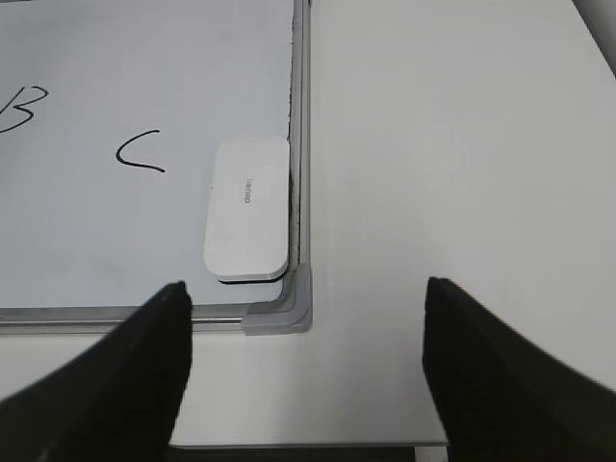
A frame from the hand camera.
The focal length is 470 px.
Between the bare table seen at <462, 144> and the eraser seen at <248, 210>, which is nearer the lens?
The closer one is the eraser.
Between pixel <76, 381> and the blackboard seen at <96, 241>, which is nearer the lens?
The closer one is pixel <76, 381>.
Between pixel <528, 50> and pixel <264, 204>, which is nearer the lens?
The closer one is pixel <264, 204>.
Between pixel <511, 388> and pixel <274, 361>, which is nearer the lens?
The closer one is pixel <511, 388>.
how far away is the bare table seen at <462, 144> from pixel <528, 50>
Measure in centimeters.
Approximately 15.9 centimeters.
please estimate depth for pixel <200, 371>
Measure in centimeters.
About 33.6 centimeters.
